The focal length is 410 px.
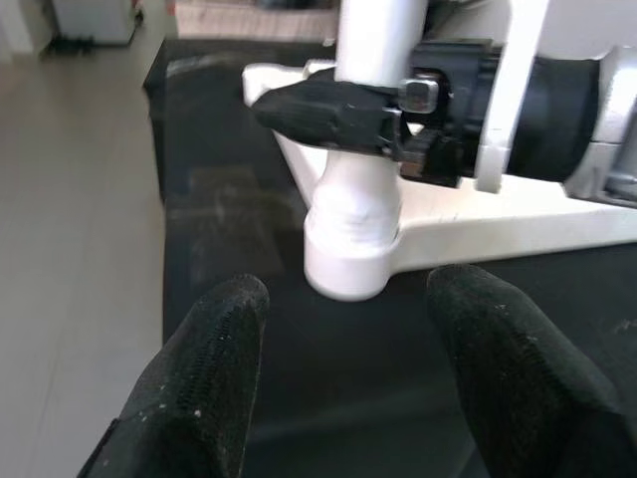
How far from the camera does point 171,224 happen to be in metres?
0.282

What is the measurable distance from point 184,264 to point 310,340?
0.095m

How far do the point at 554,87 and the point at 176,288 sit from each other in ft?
0.682

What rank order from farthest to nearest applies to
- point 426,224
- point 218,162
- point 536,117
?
point 218,162 > point 426,224 > point 536,117

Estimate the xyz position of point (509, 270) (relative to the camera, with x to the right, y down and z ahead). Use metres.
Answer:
(0.126, 0.022, 0.269)

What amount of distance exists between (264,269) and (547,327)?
0.201m

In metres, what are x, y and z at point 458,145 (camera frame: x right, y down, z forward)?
(0.050, -0.033, 0.147)

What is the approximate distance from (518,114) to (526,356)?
3.85 inches

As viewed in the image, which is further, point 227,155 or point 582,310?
point 227,155

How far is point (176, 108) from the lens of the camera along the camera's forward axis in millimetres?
463

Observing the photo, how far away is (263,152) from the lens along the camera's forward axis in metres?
0.385

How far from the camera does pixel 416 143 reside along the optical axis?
0.152m

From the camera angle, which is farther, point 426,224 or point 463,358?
point 426,224

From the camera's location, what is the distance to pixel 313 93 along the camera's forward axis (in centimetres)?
16.8

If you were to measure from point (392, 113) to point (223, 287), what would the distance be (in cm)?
9.8

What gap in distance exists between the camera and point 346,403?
0.196m

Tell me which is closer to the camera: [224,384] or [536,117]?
[224,384]

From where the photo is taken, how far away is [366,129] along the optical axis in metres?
0.158

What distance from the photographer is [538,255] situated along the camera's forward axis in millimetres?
286

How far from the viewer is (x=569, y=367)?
0.197 ft

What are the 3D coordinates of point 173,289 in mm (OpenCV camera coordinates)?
(-86, 30, 235)

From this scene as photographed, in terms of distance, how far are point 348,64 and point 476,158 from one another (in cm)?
6.7

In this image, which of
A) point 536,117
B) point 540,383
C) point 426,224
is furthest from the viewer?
point 426,224
